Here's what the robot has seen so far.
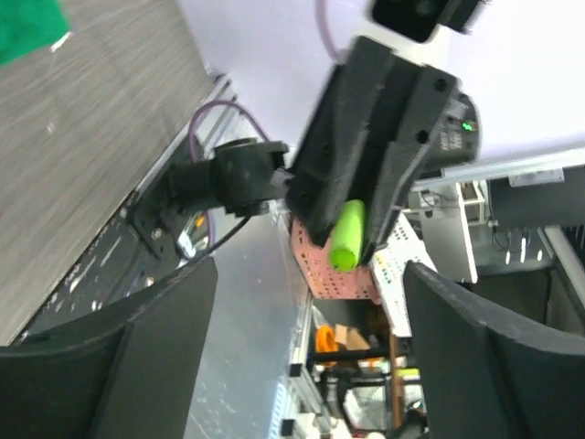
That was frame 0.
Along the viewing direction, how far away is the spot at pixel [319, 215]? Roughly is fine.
161 millimetres.

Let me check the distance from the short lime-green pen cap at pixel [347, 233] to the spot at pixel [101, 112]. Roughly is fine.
363 millimetres.

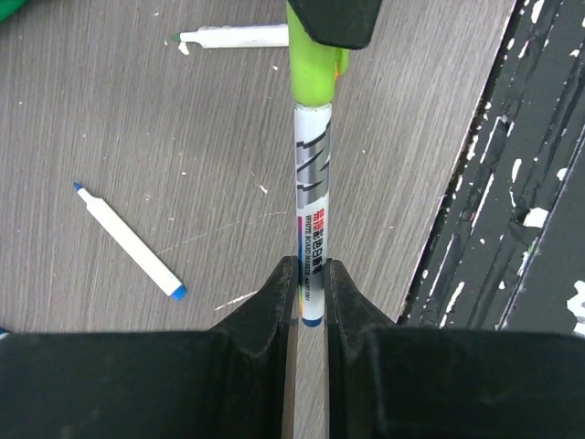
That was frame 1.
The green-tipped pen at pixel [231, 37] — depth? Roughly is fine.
247 millimetres.

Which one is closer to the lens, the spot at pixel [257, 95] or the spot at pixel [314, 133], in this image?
The spot at pixel [314, 133].

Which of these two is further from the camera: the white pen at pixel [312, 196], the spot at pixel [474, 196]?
The spot at pixel [474, 196].

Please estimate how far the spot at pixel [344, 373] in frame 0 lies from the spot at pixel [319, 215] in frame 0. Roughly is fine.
4048 millimetres.

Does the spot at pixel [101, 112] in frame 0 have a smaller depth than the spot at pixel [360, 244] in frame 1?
No.

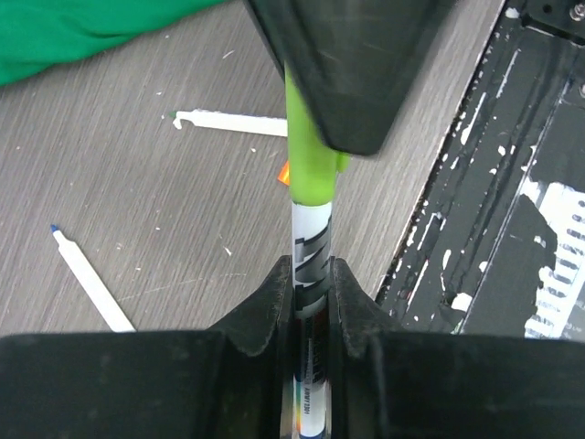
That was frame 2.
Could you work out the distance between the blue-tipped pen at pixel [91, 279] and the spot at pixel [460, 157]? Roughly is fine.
291 millimetres.

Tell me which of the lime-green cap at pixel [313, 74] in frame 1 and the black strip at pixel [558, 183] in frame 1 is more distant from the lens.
The black strip.

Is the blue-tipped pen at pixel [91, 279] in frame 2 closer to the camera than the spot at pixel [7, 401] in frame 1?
No.

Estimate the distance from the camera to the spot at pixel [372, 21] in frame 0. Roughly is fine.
224 millimetres.

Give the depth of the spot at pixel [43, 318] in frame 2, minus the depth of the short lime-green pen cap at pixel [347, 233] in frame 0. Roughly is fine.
172 millimetres.

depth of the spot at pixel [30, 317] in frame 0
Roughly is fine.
307 millimetres.

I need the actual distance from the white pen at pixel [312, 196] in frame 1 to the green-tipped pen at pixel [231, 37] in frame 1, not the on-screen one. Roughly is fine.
174 millimetres.

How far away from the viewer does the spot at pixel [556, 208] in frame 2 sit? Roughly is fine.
272 millimetres.

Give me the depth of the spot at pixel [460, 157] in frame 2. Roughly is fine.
283 millimetres.

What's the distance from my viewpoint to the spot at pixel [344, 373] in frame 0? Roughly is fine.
3876 millimetres.

